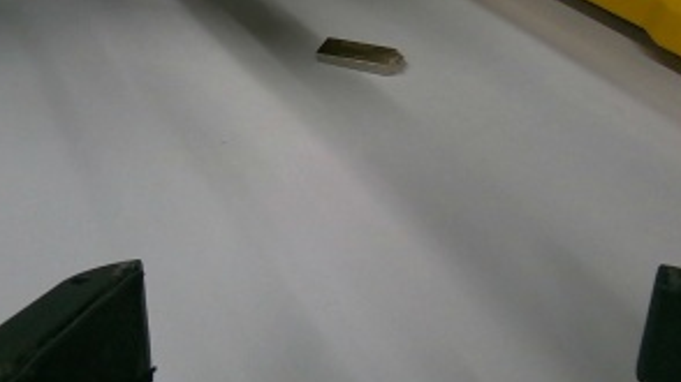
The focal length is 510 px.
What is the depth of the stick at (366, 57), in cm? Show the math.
Real span ≈ 3.9 cm
Edges: (319, 50), (406, 64)
Span in pixels = sqrt((406 - 319)^2 + (64 - 50)^2) = 88 px
Depth = focal length * real span / span in pixels = 510 * 3.9 / 88 = 22.6 cm
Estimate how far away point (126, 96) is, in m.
0.222
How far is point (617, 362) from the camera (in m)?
0.134
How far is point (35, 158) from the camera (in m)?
0.205
